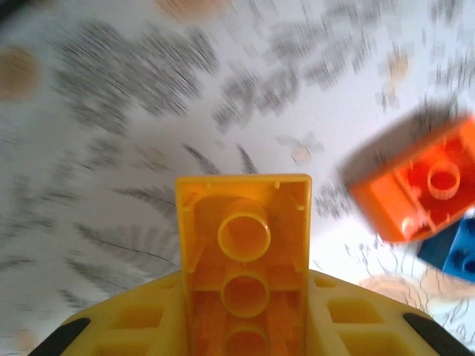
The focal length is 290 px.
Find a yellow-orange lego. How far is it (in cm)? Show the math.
Location: (244, 245)
Edges: (182, 265), (307, 265)
Span in pixels = 307 - 182 = 125 px
True span ≈ 3.1 cm
Depth = focal length · true span / span in pixels = 290 · 3.1 / 125 = 7.2 cm
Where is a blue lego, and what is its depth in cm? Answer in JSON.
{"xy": [456, 248], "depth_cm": 12.5}
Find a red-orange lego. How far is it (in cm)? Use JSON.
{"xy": [419, 189], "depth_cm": 12.4}
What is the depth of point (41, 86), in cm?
15.2
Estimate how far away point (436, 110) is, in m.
0.140
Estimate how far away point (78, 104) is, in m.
0.151
